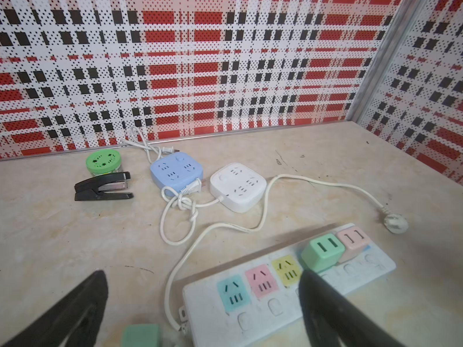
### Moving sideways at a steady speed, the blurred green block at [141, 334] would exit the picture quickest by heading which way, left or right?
left

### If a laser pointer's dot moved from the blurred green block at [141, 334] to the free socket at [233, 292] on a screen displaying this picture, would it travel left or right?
right

